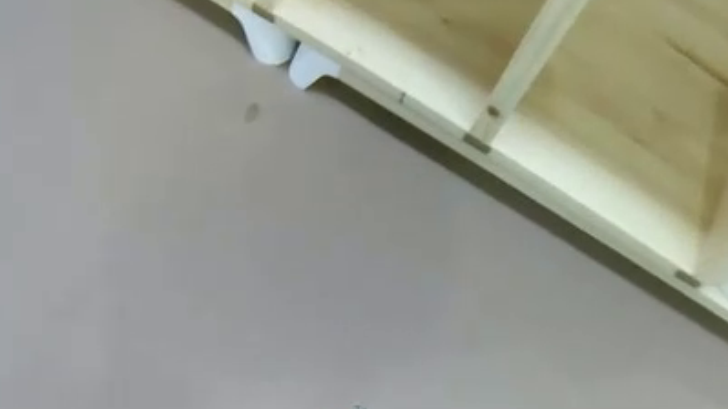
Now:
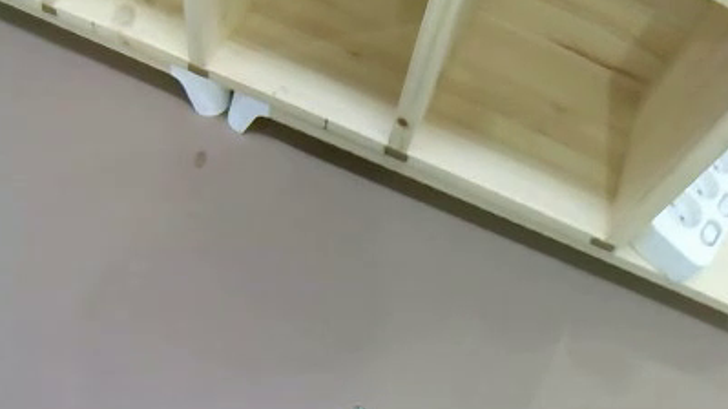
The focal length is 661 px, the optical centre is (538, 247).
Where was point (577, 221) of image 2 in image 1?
[664, 249]
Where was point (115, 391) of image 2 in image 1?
[123, 367]
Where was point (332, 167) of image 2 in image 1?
[401, 143]
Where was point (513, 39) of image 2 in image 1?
[622, 30]
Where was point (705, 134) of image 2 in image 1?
out of view
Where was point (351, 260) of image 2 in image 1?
[408, 253]
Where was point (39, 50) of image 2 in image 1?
out of view
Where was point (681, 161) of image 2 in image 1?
out of view
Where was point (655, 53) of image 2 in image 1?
out of view
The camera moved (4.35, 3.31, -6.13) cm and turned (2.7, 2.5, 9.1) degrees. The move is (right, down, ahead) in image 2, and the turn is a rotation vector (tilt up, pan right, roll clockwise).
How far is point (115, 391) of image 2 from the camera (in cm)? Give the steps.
Same point in image 1: (123, 367)
Lens distortion: too large to triangulate
Estimated depth ~ 42.5 cm
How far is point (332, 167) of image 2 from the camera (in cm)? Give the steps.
Same point in image 1: (401, 143)
Lens distortion: too large to triangulate
Estimated depth ~ 57.0 cm
